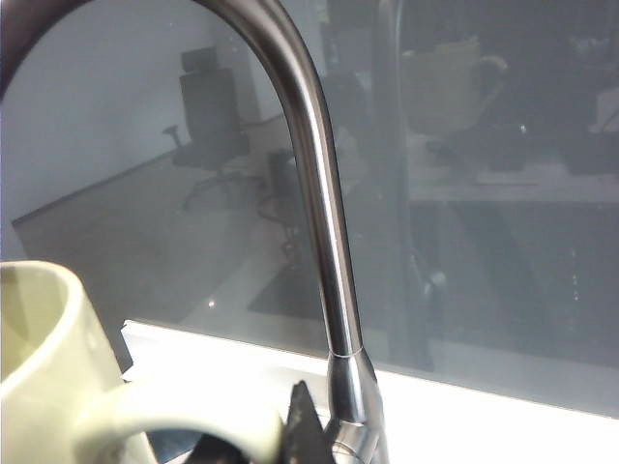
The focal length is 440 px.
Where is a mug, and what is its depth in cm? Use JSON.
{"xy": [441, 94], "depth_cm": 27.8}
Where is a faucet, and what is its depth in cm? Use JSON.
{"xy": [355, 429], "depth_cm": 31.6}
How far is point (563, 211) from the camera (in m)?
0.281
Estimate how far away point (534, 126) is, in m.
0.266
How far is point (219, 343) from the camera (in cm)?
48.8
